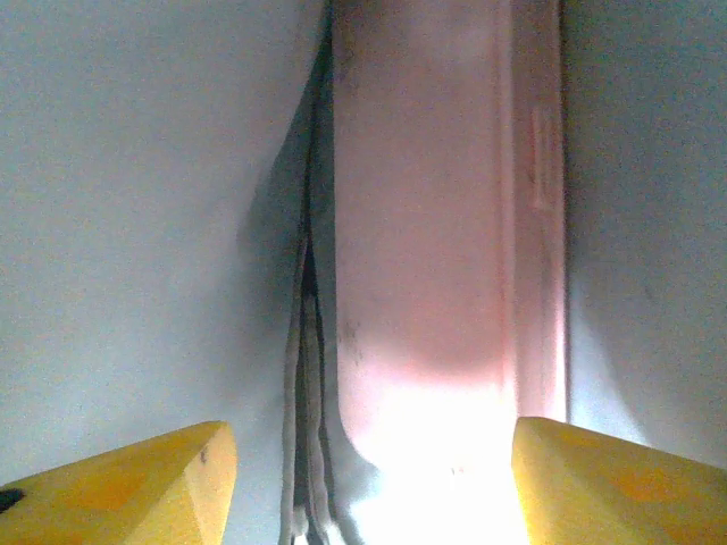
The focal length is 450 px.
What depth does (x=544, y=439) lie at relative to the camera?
7.8 cm

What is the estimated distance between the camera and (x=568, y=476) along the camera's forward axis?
0.225 feet

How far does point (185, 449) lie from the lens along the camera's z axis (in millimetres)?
77

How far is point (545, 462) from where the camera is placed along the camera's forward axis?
0.08m

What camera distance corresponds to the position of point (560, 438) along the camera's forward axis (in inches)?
3.05

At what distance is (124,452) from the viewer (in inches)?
2.98

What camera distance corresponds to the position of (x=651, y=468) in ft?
0.22

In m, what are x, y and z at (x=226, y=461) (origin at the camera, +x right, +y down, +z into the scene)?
(-0.027, 0.037, 0.089)

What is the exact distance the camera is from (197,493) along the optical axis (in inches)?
2.95

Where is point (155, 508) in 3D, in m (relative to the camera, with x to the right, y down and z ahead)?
(-0.029, 0.032, 0.061)

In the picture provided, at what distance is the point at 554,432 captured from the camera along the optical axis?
0.08 metres

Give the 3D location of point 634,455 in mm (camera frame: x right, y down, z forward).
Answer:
(44, 29, 71)
